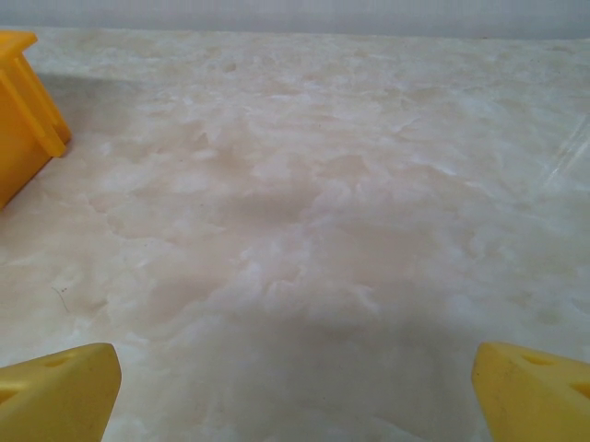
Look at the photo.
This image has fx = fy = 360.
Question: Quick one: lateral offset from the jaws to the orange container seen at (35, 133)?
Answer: left 183 mm

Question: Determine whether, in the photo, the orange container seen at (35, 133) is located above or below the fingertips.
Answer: above

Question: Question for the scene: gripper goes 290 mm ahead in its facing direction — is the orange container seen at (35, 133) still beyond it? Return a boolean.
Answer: false

